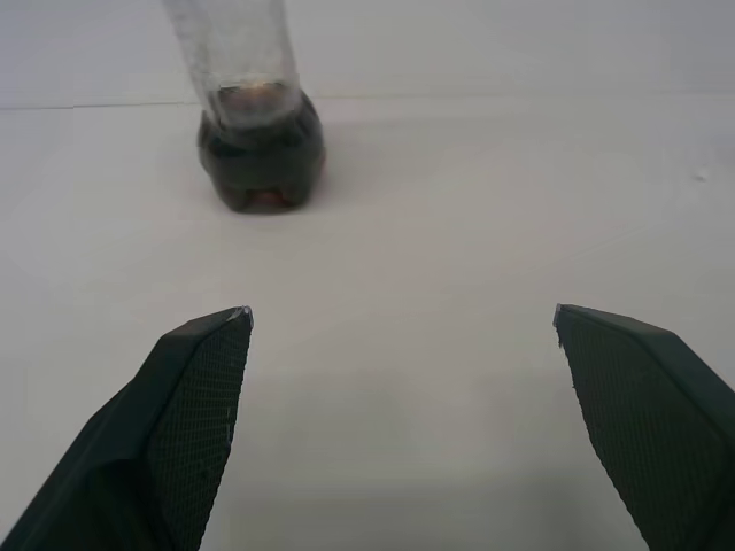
For my depth test, please say which of pixel (288, 203) and pixel (639, 462) is the farther object.
Answer: pixel (288, 203)
Give me the depth of pixel (613, 413).
Answer: 7.9 cm
Checking: how far is pixel (613, 413) from pixel (221, 111)?
Answer: 16.6 cm
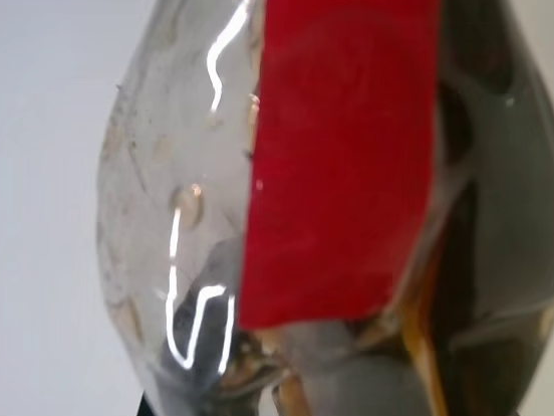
For my depth test, please say which of pixel (341, 209) and pixel (52, 137) is the farther object.
Answer: pixel (52, 137)
Give me the depth of pixel (411, 375).
Answer: 6.5 cm
Checking: how far is pixel (291, 301) from pixel (0, 25)?
Answer: 35.8 cm
